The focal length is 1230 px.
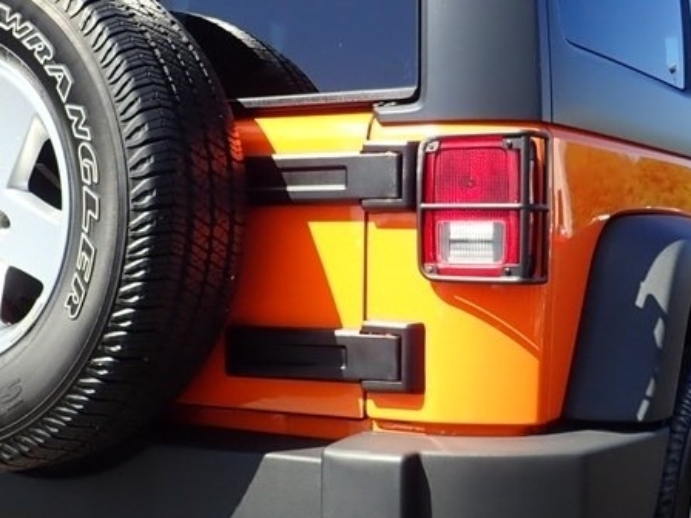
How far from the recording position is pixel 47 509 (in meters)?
2.46

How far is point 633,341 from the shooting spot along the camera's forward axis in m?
2.30

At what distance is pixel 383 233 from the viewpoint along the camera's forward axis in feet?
7.42

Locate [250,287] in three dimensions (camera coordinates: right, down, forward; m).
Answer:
(-0.18, 0.05, 2.39)

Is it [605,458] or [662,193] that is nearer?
[605,458]

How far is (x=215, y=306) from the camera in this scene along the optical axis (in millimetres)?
2266

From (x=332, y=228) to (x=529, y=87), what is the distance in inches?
17.7

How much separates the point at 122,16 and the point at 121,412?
71cm

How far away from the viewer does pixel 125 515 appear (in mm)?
2366

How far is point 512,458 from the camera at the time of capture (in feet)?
6.90

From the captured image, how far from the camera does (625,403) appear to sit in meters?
2.26

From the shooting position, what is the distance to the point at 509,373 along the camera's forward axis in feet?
7.18

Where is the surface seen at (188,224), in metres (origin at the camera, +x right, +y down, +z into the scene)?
(-0.27, -0.06, 2.16)

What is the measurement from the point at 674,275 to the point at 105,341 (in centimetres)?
110

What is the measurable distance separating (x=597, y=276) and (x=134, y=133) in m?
0.92

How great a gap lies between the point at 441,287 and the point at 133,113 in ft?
2.03

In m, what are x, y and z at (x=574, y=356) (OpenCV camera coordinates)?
(0.43, 0.18, 2.30)

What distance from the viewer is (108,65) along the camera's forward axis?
215 centimetres

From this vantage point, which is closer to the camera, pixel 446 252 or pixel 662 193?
pixel 446 252

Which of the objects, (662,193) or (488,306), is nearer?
(488,306)

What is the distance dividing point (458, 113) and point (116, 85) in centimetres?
61
